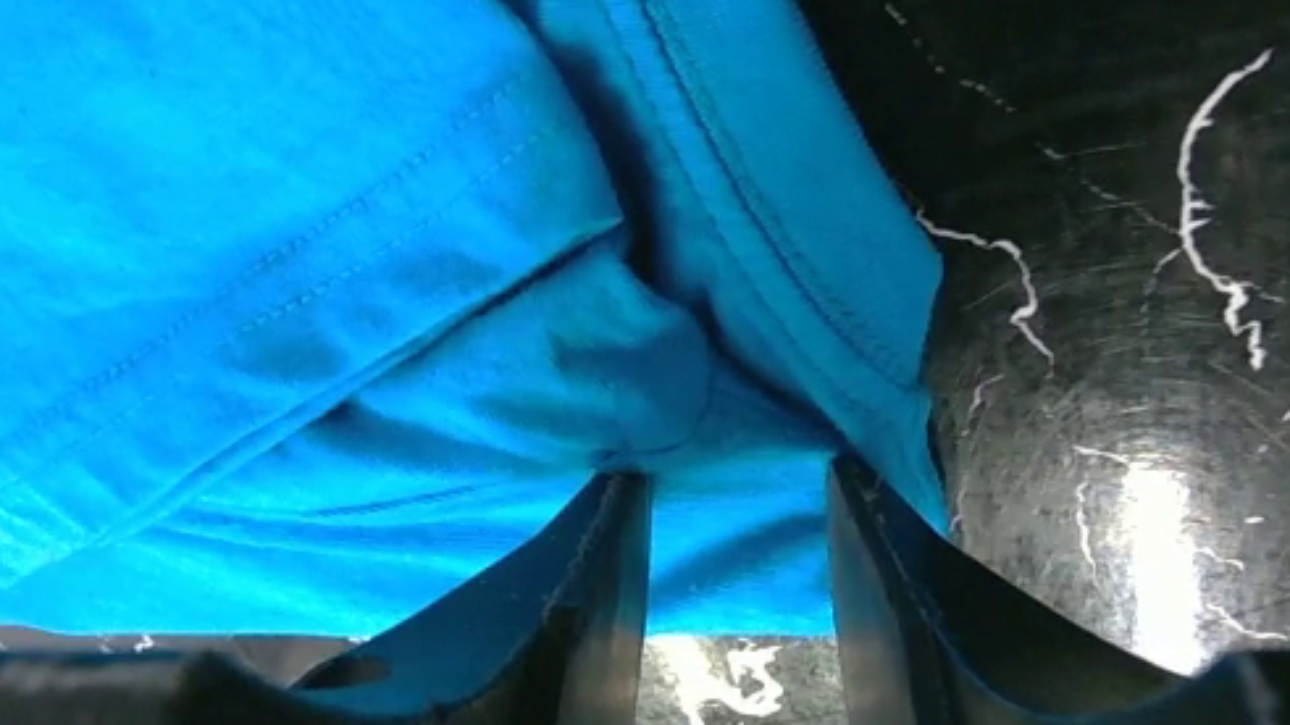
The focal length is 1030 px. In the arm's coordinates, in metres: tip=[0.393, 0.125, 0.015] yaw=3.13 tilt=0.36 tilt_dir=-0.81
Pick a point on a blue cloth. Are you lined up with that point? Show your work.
Blue cloth: pixel (390, 172)
Going straight down, the gripper lands at: (736, 481)
Offset right in the picture ≈ -0.041 m
Offset up in the picture ≈ 0.048 m
Picture right, in the arm's axes = (cos(yaw), sin(yaw)) = (cos(3.13), sin(3.13)) = (-1.000, 0.012)
Picture up, in the arm's axes = (-sin(yaw), cos(yaw)) = (-0.012, -1.000)
Move = offset right * picture right + offset up * picture up = -0.041 * (-1.000, 0.012) + 0.048 * (-0.012, -1.000) = (0.040, -0.048) m
Goal = tip + move = (0.393, 0.125) + (0.040, -0.048) = (0.433, 0.077) m
Distance to move = sqrt(0.040^2 + (-0.048)^2) = 0.062 m
Lined up (within 0.02 m)? 0.062 >= 0.02, so no
